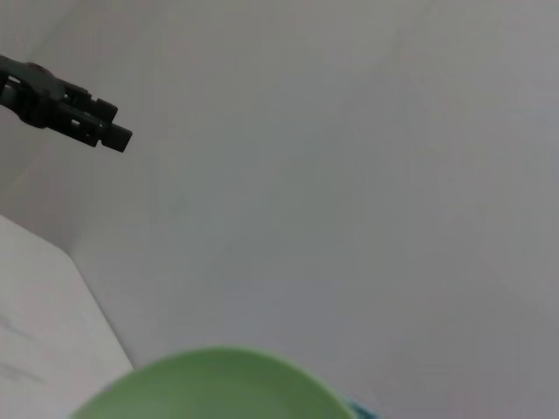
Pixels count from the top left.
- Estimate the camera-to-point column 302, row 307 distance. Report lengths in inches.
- 23.5 inches
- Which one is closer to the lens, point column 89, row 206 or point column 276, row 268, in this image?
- point column 276, row 268
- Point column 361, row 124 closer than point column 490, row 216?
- no
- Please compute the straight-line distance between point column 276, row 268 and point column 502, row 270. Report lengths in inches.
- 10.0 inches
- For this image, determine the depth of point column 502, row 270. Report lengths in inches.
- 20.3 inches
